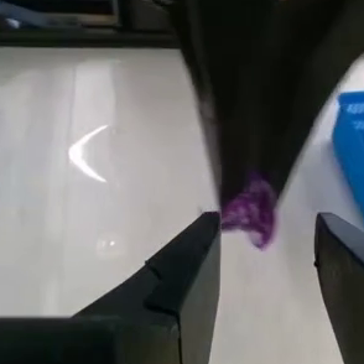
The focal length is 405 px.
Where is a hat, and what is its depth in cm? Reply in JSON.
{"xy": [250, 214], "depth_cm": 12.2}
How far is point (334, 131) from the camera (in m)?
0.40
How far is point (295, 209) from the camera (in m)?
0.37
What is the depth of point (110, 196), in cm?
34.0
